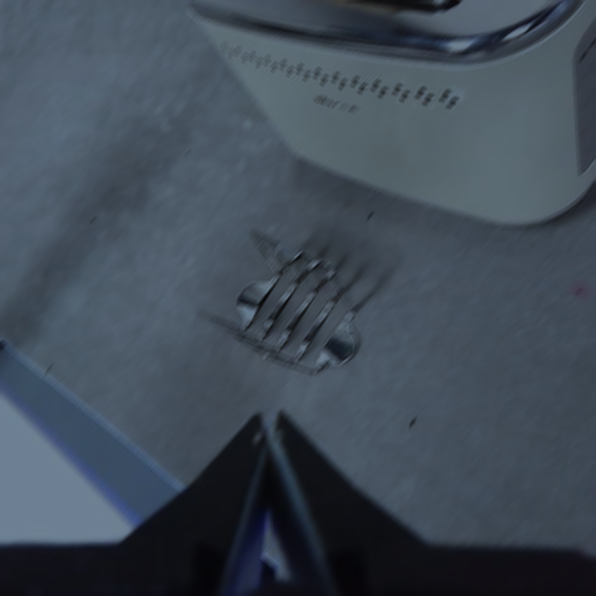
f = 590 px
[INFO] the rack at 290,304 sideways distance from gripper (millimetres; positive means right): 16
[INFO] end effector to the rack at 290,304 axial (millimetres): 333
